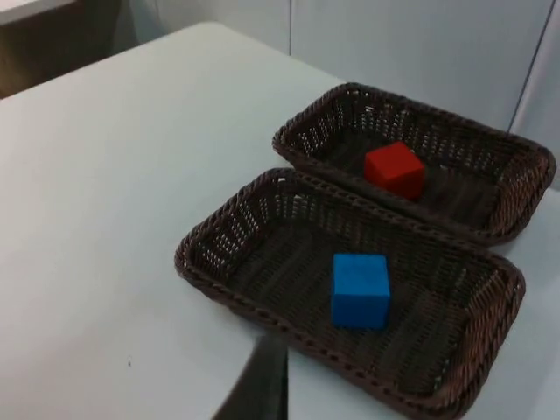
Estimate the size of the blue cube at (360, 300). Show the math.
Actual span ≈ 6.8 cm
Edge pixels: (359, 327), (362, 254)
Span in the image = √((362 − 359)² + (327 − 254)²) = 73 px
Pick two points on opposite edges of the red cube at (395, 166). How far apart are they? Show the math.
Actual span ≈ 7.0 cm
Edge pixels: (367, 154), (424, 179)
Span in the image = √((424 − 367)² + (179 − 154)²) = 62 px
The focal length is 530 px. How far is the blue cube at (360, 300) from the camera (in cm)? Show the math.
Depth = focal length × actual span ÷ span in the image = 530 × 6.8 ÷ 73 = 49.4 cm
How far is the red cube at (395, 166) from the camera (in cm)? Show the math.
Depth = focal length × actual span ÷ span in the image = 530 × 7.0 ÷ 62 = 59.8 cm
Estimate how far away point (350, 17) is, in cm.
79.6
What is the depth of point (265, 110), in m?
0.81
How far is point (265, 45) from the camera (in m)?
0.96
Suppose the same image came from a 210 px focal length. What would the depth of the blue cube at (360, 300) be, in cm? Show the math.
Depth = focal length × actual span ÷ span in the image = 210 × 6.8 ÷ 73 = 19.6 cm
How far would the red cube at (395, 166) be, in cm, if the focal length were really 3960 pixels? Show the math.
Depth = focal length × actual span ÷ span in the image = 3960 × 7.0 ÷ 62 = 447.1 cm
